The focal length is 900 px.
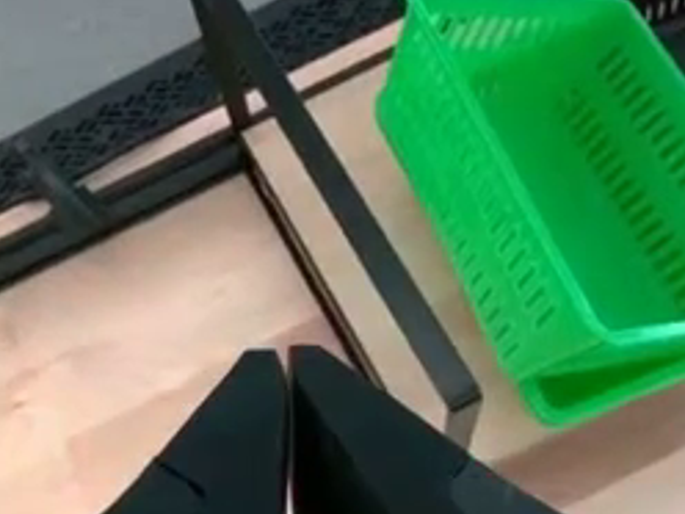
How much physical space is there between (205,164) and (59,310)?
11.2cm

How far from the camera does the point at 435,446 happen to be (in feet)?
0.26

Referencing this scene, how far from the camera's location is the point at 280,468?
7.5cm

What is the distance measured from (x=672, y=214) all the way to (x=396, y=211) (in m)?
0.12

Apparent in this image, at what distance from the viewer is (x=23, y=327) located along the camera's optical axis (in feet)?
1.52

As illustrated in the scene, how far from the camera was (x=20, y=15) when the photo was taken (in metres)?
1.64

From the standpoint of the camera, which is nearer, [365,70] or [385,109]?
[385,109]

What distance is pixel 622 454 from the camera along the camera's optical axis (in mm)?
428

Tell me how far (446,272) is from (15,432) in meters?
0.23

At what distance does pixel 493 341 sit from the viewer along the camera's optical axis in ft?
1.10

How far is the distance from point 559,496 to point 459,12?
218 mm

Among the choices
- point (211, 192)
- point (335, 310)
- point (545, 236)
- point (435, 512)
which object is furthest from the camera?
point (211, 192)

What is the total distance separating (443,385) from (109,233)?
27.7 centimetres

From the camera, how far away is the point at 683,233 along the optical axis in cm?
37.2

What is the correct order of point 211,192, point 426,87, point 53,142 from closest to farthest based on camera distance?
1. point 426,87
2. point 211,192
3. point 53,142

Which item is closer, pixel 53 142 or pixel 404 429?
pixel 404 429

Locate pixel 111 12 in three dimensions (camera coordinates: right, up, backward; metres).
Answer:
(-0.435, 0.460, -1.625)

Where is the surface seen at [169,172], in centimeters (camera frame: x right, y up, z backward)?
(-9.5, 4.6, -48.0)

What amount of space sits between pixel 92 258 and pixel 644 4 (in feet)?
0.99

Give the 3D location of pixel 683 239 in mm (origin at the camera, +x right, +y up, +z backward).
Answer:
(130, 7, -372)

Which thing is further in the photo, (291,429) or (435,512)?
(291,429)

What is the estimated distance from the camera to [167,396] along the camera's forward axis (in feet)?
1.47

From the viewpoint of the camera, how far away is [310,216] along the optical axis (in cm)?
43.6
